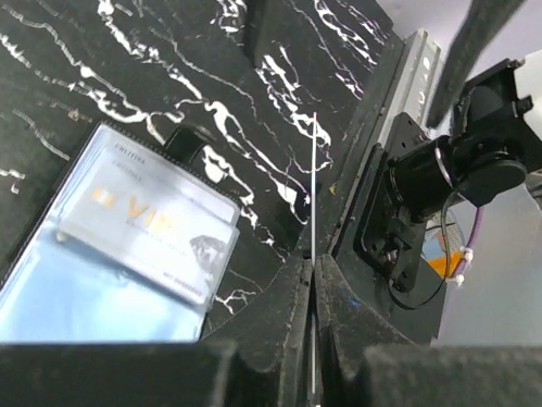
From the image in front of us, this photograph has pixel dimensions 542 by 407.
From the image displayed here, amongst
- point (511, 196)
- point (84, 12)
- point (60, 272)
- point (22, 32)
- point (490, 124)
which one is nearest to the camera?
point (60, 272)

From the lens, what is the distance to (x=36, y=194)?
0.249 meters

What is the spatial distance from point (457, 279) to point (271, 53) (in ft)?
0.915

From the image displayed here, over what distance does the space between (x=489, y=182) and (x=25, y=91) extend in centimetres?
31.6

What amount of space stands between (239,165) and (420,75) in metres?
0.350

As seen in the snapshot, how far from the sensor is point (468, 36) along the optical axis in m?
0.169

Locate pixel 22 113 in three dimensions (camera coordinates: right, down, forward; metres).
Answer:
(-0.129, -0.047, 0.260)

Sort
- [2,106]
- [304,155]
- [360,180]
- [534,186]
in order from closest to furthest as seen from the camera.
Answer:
[2,106] < [304,155] < [360,180] < [534,186]

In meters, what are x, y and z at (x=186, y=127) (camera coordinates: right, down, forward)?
(-0.055, -0.050, 0.318)

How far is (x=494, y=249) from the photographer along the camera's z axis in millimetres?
526

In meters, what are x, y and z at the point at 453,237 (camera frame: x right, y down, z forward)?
(0.192, 0.036, 0.476)

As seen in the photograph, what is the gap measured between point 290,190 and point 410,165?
0.388ft

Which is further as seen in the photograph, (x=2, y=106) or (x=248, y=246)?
(x=248, y=246)

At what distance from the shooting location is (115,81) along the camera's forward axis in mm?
303

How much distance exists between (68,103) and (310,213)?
0.590 ft

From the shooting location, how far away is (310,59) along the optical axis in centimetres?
44.1

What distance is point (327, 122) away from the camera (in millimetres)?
421

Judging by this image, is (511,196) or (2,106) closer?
(2,106)

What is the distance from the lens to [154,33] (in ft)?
1.104

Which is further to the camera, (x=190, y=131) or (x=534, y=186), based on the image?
(x=534, y=186)

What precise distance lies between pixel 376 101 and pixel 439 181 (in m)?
0.139

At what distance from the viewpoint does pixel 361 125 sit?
45.4 cm

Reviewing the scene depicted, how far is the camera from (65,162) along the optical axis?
0.263 m
